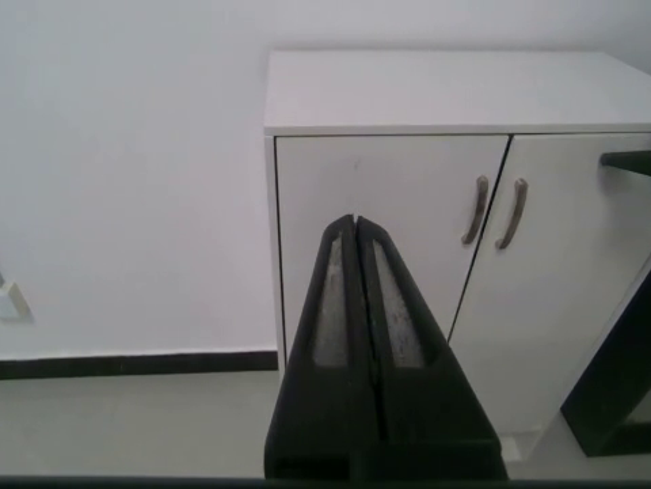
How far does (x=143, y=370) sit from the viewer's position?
3.543 feet

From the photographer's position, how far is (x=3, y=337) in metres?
0.985

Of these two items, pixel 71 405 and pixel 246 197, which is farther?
pixel 71 405

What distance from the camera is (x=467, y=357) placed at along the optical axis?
709 millimetres

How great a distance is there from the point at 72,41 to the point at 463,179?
0.576 m

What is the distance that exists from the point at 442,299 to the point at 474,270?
0.202 ft

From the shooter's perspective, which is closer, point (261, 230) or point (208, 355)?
point (261, 230)

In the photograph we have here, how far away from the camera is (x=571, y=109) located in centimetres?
49.8

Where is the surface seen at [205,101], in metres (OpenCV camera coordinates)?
(-0.190, -0.226, 0.699)

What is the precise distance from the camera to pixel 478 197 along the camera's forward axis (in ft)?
1.669

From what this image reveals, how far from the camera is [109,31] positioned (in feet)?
2.059

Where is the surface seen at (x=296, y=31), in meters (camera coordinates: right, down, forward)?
(-0.043, -0.311, 0.652)

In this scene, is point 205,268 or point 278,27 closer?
point 278,27

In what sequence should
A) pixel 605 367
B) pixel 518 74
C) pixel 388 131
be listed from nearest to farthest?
pixel 388 131 < pixel 518 74 < pixel 605 367

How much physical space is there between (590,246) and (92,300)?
0.926 meters

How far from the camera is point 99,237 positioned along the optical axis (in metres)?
0.839

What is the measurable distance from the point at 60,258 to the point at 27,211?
0.379ft

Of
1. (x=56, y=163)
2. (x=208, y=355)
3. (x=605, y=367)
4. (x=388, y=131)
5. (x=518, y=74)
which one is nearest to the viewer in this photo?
(x=388, y=131)

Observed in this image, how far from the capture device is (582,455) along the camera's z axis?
1000 mm

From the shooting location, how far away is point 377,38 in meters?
0.668

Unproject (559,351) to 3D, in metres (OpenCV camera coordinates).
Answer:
(0.378, 0.173, 0.718)

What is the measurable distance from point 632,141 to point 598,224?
0.112 metres

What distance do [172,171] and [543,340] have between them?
0.671 meters
